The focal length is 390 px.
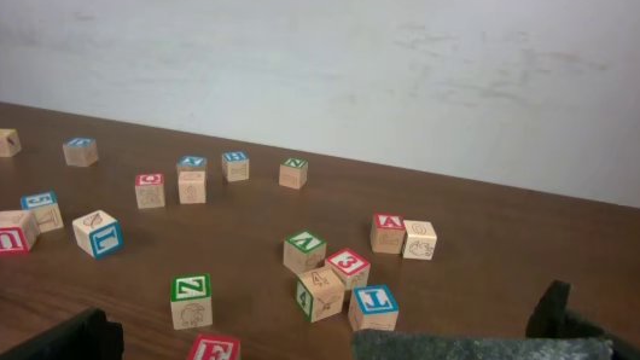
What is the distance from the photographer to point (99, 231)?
364mm

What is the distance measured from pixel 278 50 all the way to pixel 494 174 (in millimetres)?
379

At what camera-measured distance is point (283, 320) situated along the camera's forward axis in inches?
12.80

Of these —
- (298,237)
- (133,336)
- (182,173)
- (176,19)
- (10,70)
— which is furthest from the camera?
(10,70)

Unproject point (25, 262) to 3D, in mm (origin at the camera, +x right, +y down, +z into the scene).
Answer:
(-277, 78, 354)

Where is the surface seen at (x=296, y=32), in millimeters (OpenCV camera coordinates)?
(-35, -216, 576)

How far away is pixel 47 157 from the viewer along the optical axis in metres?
0.55

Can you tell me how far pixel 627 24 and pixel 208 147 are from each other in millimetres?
589

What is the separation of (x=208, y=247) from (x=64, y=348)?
0.34m

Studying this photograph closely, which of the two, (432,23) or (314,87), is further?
(314,87)

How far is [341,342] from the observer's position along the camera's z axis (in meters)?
0.31

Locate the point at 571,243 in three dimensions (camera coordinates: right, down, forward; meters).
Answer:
(0.305, 0.077, 0.482)

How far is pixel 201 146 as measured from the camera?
0.63 meters

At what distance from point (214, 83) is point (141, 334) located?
43.8 centimetres

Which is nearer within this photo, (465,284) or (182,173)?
(465,284)

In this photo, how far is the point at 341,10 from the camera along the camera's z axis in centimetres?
55.1

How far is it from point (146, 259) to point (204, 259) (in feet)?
0.18

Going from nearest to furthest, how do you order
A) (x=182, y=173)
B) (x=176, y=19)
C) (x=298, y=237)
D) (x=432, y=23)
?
(x=298, y=237)
(x=182, y=173)
(x=432, y=23)
(x=176, y=19)

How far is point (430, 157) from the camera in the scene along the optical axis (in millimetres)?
616

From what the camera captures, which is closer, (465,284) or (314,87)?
(465,284)

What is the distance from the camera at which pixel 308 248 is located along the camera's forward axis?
14.49 inches

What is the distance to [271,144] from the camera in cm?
66.1

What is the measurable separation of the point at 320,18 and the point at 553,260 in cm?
42.9
